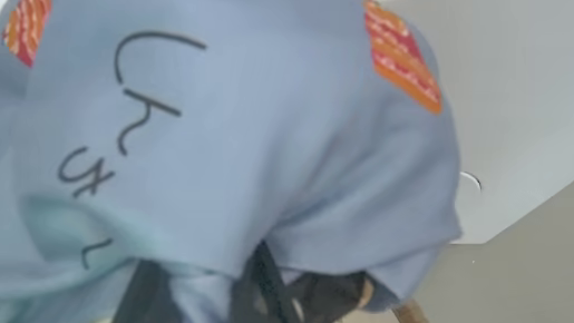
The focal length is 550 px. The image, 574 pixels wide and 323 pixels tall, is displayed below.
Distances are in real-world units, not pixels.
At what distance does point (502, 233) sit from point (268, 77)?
0.432 metres

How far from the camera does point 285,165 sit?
0.286 ft

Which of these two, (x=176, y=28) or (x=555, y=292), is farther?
(x=555, y=292)

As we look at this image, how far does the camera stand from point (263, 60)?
8.5 centimetres

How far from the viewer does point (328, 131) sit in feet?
0.293

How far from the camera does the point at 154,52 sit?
85mm

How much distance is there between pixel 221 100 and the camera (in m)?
0.084

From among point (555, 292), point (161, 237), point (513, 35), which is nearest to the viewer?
point (161, 237)

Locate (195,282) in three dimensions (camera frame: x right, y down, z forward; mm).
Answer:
(-14, 18, 83)

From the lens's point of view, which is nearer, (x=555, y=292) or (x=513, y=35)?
(x=513, y=35)

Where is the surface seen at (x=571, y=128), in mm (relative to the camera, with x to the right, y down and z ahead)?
(149, -17, 309)

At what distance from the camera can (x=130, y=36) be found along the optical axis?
0.087 m

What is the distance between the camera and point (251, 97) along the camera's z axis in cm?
8.4

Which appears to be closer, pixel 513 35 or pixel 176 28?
pixel 176 28

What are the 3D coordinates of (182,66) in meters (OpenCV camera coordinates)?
(-0.016, -0.015, 0.084)

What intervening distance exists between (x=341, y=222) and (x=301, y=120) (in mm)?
23

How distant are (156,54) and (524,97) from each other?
0.232 metres

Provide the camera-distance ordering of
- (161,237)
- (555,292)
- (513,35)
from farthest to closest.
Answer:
(555,292) → (513,35) → (161,237)

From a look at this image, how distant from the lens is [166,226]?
0.083m

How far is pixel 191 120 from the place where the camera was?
84 millimetres

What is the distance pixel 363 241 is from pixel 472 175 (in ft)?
0.841
